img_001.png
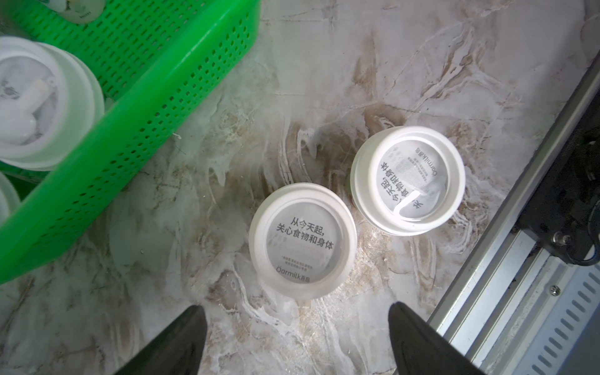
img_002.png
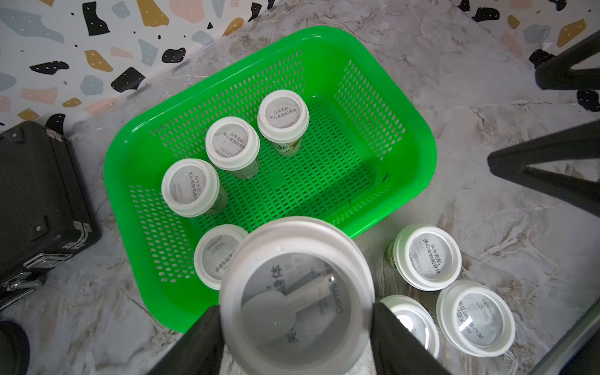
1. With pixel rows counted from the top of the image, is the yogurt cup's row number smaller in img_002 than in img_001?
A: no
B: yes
B
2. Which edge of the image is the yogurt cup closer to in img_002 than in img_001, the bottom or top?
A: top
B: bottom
A
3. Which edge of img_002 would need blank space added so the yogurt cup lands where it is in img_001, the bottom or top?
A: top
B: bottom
A
